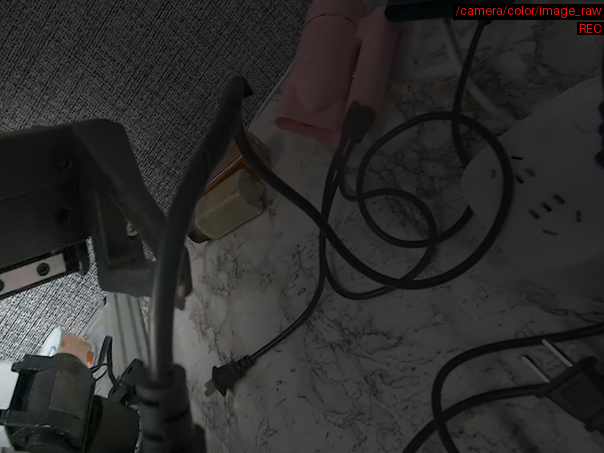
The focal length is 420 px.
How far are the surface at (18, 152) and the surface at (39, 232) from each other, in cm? 3.0 cm
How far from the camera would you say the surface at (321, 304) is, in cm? 38.3 cm
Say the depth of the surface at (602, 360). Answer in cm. 25.4 cm
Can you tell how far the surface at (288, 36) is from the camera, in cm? 69.0 cm
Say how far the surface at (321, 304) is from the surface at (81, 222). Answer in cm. 26.2 cm
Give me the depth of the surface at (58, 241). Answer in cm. 14.5 cm
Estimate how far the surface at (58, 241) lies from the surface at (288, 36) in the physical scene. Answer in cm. 61.7 cm
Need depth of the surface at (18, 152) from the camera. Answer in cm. 12.3 cm
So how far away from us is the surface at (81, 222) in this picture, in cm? 15.0 cm
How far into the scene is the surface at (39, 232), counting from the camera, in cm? 13.9 cm
